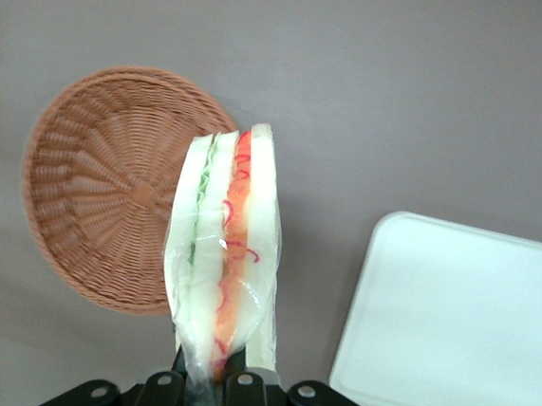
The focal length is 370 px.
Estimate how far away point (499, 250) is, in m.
0.43
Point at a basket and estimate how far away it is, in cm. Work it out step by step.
Pixel: (109, 144)
Edges: (75, 289), (156, 69)
Apparent size = √((156 - 75)² + (289 - 69)²) = 234 px
True size ≈ 28.4 cm
Depth = focal length × true size / apparent size = 370 × 28.4 / 234 = 44.9 cm
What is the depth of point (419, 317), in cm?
46.1
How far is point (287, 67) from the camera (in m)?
0.43
